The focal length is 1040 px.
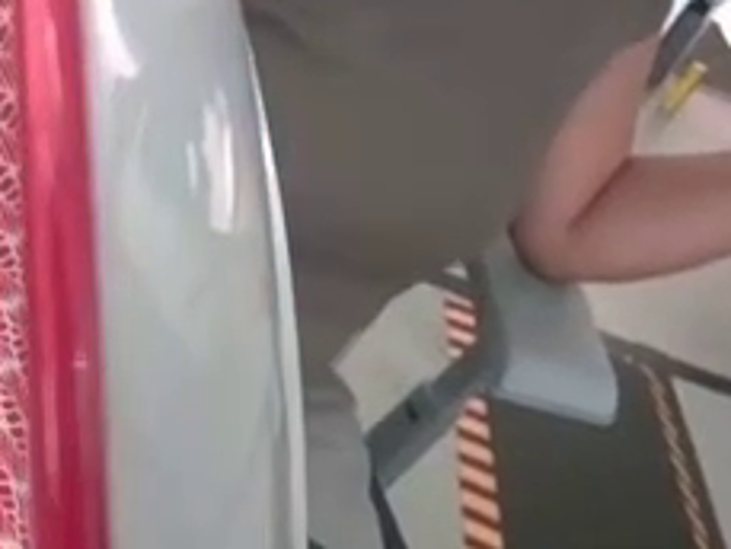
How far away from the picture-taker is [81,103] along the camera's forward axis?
6.3cm

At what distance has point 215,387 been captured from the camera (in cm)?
6.6

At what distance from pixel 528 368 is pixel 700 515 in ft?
5.356

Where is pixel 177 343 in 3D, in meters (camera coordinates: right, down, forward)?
(-0.012, 0.004, 0.064)

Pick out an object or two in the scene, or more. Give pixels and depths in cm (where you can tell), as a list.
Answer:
- person (525, 97)
- red-patterned plate (138, 288): 6.2 cm

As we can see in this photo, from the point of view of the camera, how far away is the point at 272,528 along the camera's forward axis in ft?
0.221

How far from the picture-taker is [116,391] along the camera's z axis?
60 millimetres

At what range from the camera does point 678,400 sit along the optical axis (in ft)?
8.248

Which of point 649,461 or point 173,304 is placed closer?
point 173,304

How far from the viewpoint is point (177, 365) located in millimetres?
64

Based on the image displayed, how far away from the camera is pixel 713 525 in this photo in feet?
7.259

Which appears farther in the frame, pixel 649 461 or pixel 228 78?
pixel 649 461

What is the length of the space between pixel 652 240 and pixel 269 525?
68.8 cm

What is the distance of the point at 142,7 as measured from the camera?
6.8 cm

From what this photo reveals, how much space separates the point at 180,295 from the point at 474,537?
1827 millimetres

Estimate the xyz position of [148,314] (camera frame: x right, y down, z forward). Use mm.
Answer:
(-13, 2, 63)

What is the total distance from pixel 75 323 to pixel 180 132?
0.62 inches
